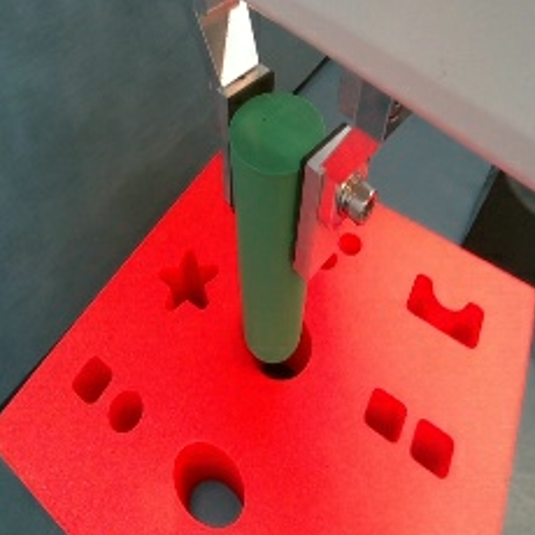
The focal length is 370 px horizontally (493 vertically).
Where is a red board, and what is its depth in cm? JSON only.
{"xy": [384, 464], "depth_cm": 17.7}
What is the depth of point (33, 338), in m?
0.250
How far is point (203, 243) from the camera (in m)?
0.243
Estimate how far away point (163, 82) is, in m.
0.310
